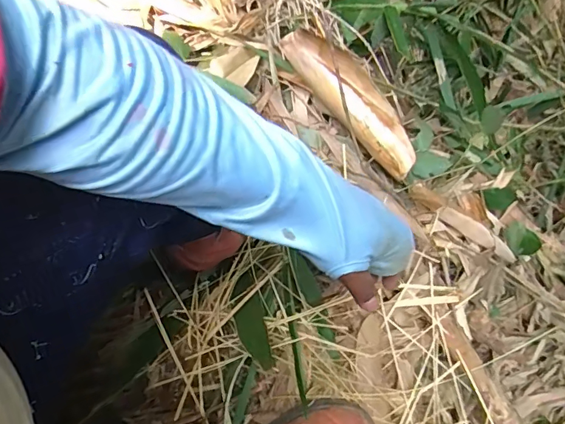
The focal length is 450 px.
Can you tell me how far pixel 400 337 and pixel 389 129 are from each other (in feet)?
1.320

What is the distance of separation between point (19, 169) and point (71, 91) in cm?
5.8

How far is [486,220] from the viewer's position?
88.9 centimetres

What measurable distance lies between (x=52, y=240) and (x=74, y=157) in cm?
10.9

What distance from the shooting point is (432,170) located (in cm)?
97.2

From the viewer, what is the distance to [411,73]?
3.504 feet

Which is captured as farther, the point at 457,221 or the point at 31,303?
the point at 457,221

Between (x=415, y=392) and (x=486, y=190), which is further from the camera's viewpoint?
(x=486, y=190)

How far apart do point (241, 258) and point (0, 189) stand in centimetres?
44.3

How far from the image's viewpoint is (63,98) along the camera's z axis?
23.2 cm

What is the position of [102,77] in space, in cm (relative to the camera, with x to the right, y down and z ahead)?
(-9.4, -7.1, 23.5)

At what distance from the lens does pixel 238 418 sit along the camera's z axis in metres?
0.587

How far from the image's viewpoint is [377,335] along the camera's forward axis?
2.482ft

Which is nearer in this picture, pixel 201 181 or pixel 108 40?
pixel 108 40

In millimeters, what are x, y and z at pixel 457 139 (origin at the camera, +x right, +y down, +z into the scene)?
(437, -182, 1124)

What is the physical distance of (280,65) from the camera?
90.7 cm

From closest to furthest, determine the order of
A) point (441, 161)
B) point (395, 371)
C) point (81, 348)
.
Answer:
point (81, 348) < point (395, 371) < point (441, 161)

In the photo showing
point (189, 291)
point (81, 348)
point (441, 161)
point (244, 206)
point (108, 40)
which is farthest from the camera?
point (441, 161)

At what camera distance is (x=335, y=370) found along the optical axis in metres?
0.689

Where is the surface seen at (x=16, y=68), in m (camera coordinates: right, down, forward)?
(-0.130, -0.070, 0.219)

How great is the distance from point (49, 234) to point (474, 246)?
806 mm

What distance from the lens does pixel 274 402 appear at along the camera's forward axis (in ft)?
2.135

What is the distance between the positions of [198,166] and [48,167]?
8.5 centimetres
